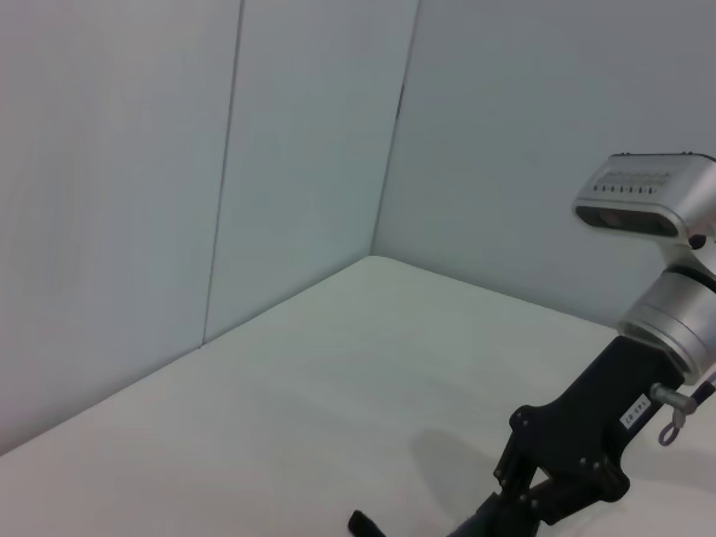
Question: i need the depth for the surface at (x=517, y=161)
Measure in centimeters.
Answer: 89.8 centimeters

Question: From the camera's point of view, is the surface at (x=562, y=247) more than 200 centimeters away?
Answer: No

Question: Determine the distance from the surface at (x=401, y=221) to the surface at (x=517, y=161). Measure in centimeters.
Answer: 17.1 centimeters

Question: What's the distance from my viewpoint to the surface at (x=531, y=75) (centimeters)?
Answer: 86.8 centimeters

